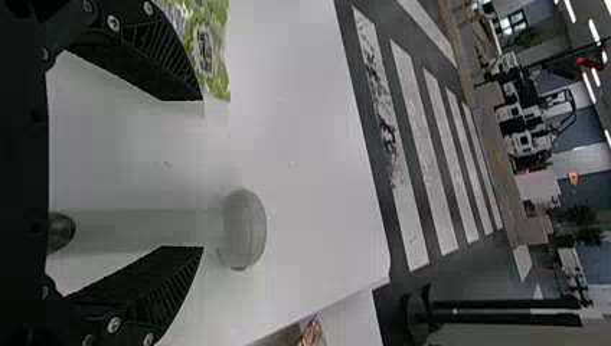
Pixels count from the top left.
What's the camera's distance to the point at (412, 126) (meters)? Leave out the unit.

3.15

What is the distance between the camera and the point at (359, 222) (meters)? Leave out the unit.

0.50

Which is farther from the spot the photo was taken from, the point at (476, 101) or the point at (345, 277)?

point at (476, 101)

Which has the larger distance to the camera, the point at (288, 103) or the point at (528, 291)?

point at (528, 291)

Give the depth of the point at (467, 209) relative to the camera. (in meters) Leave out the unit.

3.88

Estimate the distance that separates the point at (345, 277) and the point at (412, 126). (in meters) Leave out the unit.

2.95

